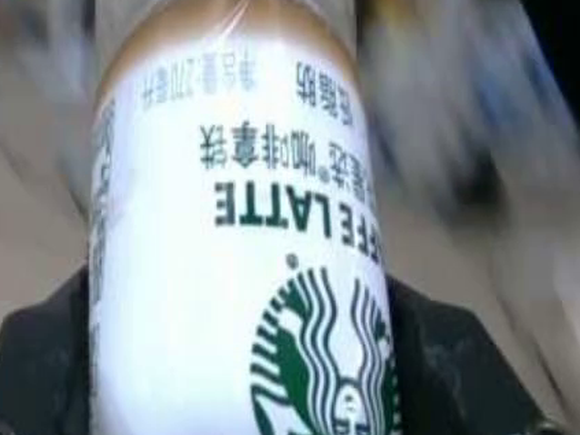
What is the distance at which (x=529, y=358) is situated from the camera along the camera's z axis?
1.148 meters

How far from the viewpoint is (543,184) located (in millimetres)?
2015

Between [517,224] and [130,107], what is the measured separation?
1.683 meters

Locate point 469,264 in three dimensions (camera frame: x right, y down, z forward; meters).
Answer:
(0.361, 0.077, 1.468)

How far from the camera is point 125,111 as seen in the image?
4.48 inches

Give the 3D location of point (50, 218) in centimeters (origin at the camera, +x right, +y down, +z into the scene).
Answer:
(-52.0, -0.1, 140.0)

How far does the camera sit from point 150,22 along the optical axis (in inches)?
4.67

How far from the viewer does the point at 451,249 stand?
151.7cm

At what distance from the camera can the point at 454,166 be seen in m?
1.901

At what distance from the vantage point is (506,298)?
134.3 centimetres

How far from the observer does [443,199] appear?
1801 millimetres

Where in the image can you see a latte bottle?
[236,339]
